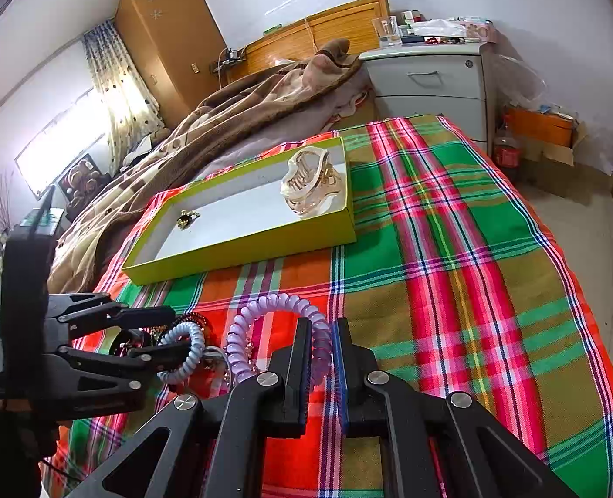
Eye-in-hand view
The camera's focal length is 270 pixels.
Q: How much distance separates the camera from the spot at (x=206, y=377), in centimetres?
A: Its depth is about 16.9 cm.
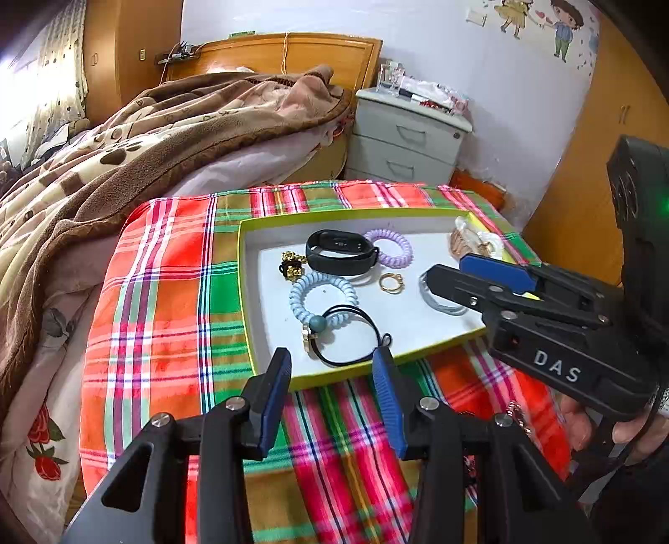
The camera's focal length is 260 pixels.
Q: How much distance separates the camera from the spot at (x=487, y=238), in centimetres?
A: Its depth is about 24.8 cm.
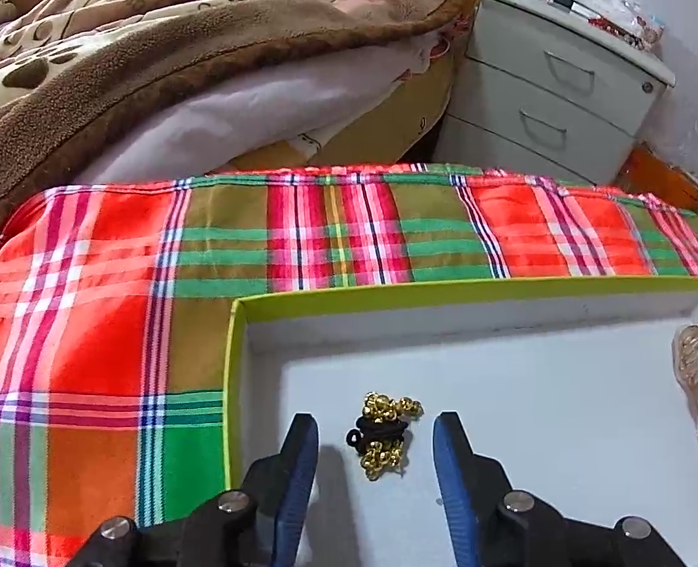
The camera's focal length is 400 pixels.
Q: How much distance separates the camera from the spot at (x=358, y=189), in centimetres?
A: Its depth is about 21.8 cm.
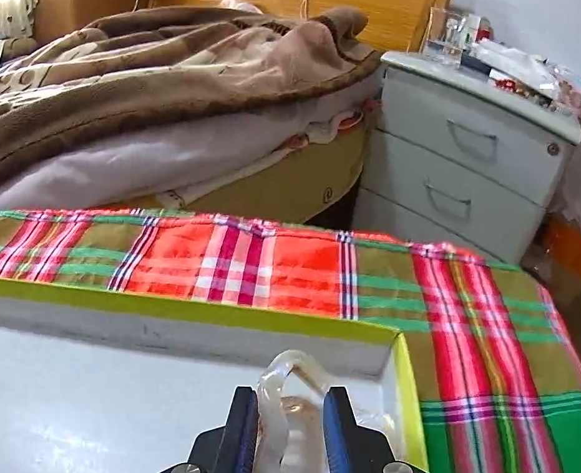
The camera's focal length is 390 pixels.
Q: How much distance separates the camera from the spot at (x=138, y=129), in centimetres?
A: Its depth is about 46.3 cm.
